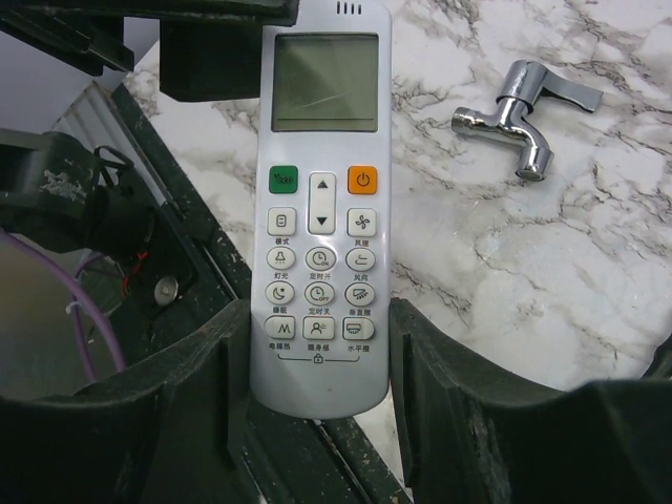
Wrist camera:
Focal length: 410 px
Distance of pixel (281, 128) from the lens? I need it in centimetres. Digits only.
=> 13.8
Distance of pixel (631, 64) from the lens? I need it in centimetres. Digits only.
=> 29.0
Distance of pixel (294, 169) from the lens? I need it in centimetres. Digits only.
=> 13.6
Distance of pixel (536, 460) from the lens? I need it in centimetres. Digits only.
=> 4.2
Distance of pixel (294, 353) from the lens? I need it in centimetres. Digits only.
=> 13.0
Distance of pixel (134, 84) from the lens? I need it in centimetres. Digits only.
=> 54.2
